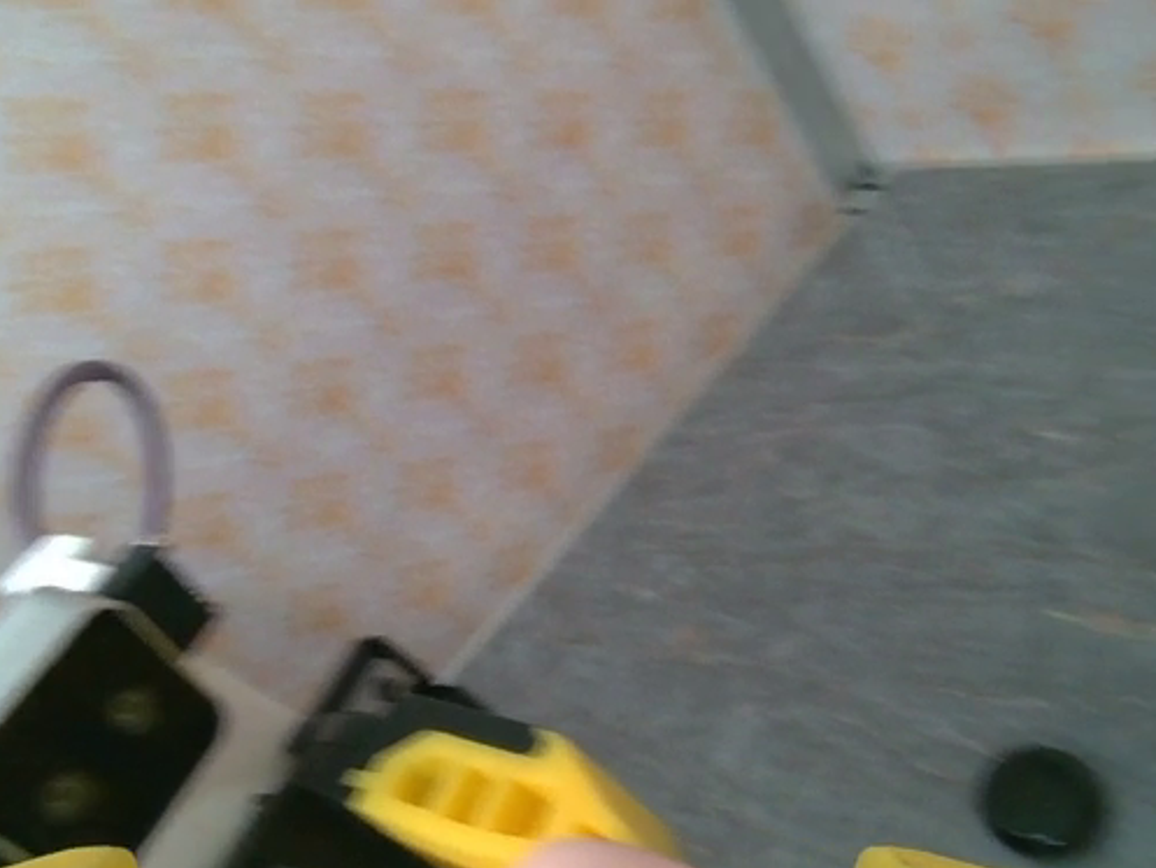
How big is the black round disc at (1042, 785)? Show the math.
Actual size ≈ 4.6 cm
Edge pixels: (1042, 748), (1042, 855)
Apparent size = 855 - 748 = 107 px
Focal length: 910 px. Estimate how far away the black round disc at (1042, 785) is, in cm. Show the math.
Depth = focal length · actual size / apparent size = 910 · 4.6 / 107 = 39.1 cm
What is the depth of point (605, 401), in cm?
82.3
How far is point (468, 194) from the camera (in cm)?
71.2
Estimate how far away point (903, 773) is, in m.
0.45
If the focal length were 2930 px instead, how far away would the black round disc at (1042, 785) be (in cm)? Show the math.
Depth = focal length · actual size / apparent size = 2930 · 4.6 / 107 = 126.0 cm
